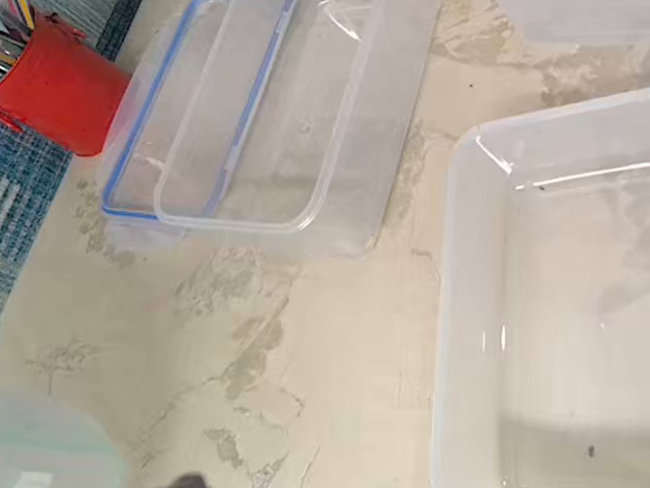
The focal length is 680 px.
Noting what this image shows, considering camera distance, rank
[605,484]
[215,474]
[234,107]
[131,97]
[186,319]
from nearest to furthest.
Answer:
1. [605,484]
2. [215,474]
3. [186,319]
4. [234,107]
5. [131,97]

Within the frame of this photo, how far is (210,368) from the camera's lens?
553mm

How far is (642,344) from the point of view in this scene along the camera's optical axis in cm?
36.7

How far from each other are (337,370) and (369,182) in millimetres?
122

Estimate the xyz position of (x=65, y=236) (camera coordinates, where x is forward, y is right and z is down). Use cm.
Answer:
(73.2, -24.5, -1.3)

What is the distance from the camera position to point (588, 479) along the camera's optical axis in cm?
36.3

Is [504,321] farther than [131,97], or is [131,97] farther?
[131,97]

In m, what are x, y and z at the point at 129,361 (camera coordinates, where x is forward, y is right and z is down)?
(0.611, -0.151, 0.083)

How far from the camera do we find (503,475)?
0.39m

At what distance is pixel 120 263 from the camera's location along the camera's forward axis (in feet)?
2.19

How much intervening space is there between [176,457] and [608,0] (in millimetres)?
416

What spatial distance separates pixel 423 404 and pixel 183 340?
0.22m

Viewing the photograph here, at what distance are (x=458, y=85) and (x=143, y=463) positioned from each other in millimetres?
346

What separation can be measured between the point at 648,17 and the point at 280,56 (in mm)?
362

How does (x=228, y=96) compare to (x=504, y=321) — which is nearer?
(x=504, y=321)

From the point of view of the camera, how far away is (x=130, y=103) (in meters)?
0.77

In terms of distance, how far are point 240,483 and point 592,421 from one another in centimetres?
23.9

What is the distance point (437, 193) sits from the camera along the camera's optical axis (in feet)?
1.61

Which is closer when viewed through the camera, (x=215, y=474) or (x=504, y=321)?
(x=504, y=321)

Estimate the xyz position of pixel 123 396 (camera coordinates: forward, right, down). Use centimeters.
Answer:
(59.9, -15.1, 10.6)

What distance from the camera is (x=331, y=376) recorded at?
0.49m

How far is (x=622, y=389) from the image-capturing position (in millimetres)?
367

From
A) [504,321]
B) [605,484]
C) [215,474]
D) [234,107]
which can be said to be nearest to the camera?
[605,484]
